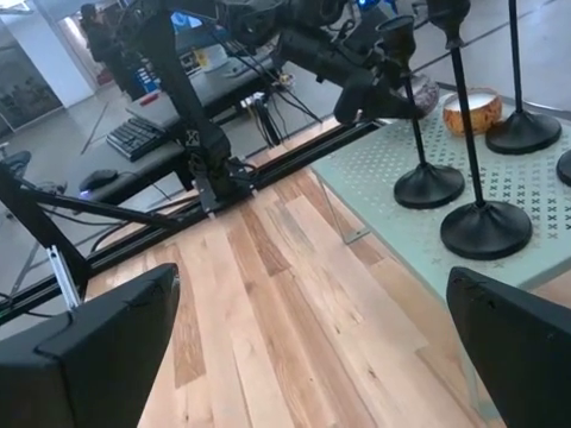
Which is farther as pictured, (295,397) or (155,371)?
(295,397)

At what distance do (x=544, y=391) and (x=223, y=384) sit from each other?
1.532ft

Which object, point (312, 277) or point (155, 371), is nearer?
point (155, 371)

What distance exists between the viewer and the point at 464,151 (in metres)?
0.430

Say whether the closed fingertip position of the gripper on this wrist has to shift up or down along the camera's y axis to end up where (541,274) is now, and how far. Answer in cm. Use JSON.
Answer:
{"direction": "down", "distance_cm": 2.4}

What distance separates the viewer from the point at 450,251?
0.322 meters

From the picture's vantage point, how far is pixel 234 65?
1305 millimetres

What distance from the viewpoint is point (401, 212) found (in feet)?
1.264

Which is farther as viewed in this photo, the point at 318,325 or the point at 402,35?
the point at 318,325

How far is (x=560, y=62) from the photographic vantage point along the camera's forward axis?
259.2cm

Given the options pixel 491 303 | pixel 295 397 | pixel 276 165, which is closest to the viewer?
pixel 491 303

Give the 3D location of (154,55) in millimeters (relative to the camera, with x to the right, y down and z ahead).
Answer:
(-230, -277, 669)

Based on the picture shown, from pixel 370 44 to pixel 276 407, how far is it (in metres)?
0.441

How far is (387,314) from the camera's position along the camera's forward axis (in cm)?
48.0

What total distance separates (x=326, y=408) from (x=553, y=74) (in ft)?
9.578

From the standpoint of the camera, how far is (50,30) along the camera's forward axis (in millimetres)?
4527

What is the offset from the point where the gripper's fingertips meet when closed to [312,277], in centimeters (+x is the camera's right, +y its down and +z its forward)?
(3.1, 7.6, 47.2)

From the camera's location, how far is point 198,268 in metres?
0.712

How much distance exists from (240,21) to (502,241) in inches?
16.36

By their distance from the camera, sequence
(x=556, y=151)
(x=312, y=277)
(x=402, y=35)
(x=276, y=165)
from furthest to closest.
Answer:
(x=276, y=165) → (x=312, y=277) → (x=556, y=151) → (x=402, y=35)

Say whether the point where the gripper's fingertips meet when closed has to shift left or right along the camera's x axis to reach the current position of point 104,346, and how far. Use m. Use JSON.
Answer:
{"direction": "left", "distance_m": 0.041}

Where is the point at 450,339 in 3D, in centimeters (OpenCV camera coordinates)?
(18.0, 13.7, 42.4)

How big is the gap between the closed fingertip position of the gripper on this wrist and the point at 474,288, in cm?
4.0

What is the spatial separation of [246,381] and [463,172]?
0.348 metres

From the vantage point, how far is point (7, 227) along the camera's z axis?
3.748 metres

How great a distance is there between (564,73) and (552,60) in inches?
9.91

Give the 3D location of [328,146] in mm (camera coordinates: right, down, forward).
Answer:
(97, -151, 870)
